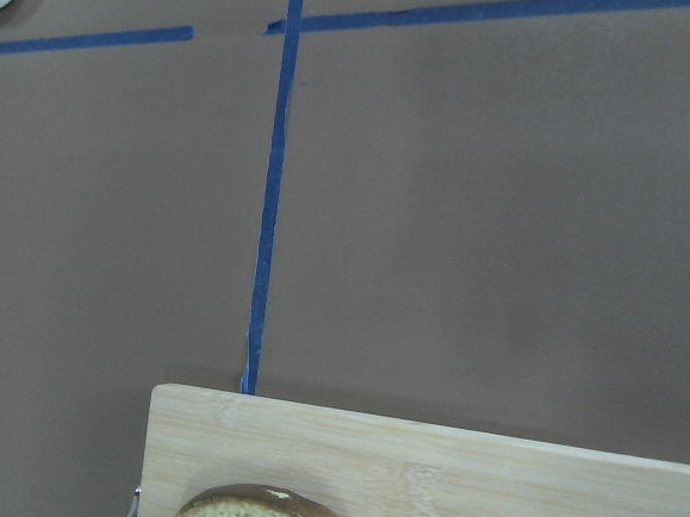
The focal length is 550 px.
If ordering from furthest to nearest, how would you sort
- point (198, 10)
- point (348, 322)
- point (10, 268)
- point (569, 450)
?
point (10, 268) > point (198, 10) > point (348, 322) > point (569, 450)

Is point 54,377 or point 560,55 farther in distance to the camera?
point 54,377

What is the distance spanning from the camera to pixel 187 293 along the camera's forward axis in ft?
1.138

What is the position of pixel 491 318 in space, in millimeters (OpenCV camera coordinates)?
(76, 31, 287)

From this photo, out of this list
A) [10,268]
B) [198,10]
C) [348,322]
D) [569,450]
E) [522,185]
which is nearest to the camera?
[569,450]

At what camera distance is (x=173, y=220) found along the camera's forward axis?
35.5cm

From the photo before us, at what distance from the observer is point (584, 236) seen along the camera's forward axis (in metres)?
0.278

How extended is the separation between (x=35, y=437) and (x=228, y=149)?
23.8cm

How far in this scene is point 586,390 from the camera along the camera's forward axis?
0.270m

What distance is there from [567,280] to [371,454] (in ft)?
0.442

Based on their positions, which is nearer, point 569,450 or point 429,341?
point 569,450

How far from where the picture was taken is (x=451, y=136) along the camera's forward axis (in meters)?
0.304

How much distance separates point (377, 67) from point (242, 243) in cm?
13.2

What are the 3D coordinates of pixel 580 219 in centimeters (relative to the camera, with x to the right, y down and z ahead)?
(11.8, -1.9, 27.9)

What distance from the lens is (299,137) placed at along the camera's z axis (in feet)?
1.091

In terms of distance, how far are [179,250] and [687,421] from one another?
0.291 meters

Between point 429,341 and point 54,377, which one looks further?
point 54,377

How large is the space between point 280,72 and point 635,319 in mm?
242

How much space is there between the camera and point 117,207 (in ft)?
1.216

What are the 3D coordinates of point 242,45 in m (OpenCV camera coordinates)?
(-0.066, -0.137, 0.352)

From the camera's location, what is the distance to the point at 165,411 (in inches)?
12.95

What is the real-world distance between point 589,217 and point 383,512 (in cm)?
18.3

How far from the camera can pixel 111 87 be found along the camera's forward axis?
0.382 m
